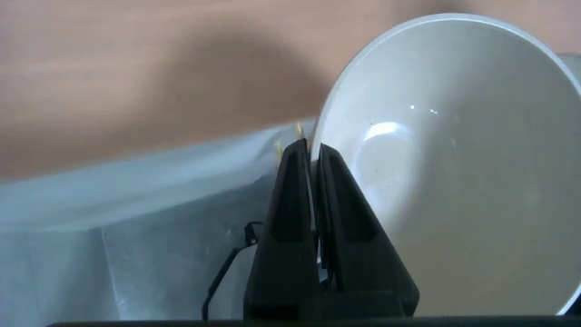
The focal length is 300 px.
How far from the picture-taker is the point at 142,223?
2.811 feet

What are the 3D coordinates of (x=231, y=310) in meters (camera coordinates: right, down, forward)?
(-0.135, 0.324, 0.676)

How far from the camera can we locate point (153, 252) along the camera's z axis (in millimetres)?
864

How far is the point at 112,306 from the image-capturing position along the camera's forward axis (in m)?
0.796

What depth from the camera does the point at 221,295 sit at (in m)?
0.678

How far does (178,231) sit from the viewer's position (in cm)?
87.8

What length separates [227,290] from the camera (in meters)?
0.687

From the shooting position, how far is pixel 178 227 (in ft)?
2.883

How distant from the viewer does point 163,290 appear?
2.844 feet

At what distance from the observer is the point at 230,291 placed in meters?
0.687
